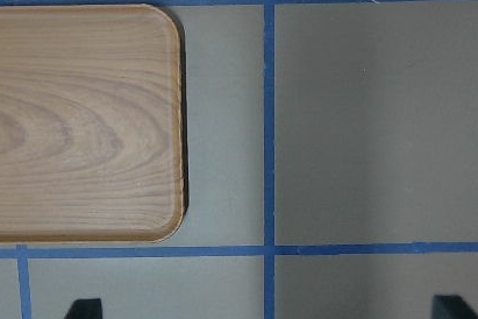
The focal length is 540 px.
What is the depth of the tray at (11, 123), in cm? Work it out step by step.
Actual size ≈ 22.4 cm
Edge pixels: (14, 7), (16, 241)
Size in pixels = sqrt((16 - 14)^2 + (241 - 7)^2) = 234 px
Depth = focal length * actual size / size in pixels = 540 * 22.4 / 234 = 51.7 cm
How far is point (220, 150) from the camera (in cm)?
51.1
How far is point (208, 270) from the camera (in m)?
0.53
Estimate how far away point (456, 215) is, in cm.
52.0
